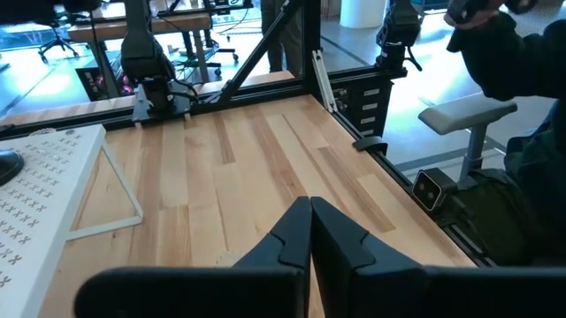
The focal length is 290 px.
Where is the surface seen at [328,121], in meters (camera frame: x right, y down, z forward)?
(0.097, -0.092, 0.640)

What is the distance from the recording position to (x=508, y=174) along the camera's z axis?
66.5 centimetres

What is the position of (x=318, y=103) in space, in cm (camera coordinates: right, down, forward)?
(8.4, -14.7, 71.4)

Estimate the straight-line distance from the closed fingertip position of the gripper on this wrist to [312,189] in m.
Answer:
0.357

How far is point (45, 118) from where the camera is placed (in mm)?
727

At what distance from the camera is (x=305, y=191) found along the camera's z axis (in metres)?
0.461

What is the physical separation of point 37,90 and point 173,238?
3.828 metres

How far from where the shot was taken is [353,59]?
3.386m

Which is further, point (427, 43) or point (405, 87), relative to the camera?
point (427, 43)

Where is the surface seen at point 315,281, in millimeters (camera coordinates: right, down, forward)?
(36, 140, 336)

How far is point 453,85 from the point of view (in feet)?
8.942

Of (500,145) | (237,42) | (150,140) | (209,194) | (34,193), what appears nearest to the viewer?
(34,193)

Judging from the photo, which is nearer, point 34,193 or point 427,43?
point 34,193

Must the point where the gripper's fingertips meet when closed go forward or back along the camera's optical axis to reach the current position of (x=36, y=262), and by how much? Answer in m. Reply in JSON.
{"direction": "forward", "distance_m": 0.076}

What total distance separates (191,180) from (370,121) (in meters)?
0.569

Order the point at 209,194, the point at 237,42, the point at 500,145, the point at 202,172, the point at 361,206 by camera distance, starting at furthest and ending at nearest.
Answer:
the point at 237,42 > the point at 500,145 > the point at 202,172 > the point at 209,194 > the point at 361,206

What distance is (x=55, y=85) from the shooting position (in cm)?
319.9

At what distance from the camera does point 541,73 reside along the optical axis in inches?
20.30

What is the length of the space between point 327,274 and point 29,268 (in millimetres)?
208

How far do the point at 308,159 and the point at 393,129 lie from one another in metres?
1.798

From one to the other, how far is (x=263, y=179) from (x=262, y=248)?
0.425 metres

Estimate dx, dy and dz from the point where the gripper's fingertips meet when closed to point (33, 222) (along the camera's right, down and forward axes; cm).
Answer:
(-20.2, 2.6, 10.6)

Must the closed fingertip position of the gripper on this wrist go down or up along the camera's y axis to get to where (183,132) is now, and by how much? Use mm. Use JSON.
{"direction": "up", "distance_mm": 87}

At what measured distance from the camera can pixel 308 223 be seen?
0.267 ft

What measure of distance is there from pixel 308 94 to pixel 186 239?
19.92 inches

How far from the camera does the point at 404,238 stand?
375mm
